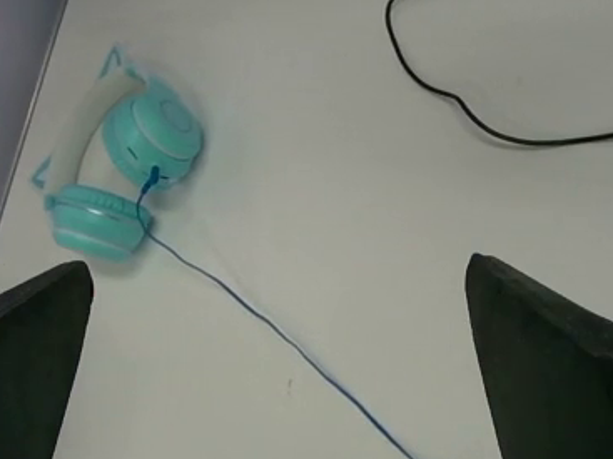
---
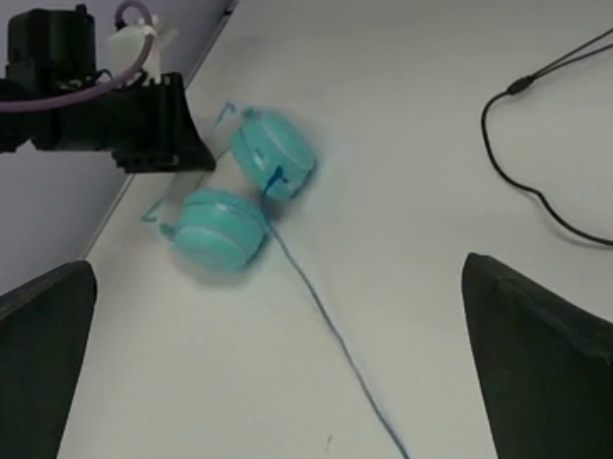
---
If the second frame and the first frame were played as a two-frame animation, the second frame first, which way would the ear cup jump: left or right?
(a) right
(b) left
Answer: b
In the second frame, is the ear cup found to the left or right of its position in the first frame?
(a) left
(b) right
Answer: b
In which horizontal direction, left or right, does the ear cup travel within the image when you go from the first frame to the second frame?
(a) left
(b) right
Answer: b
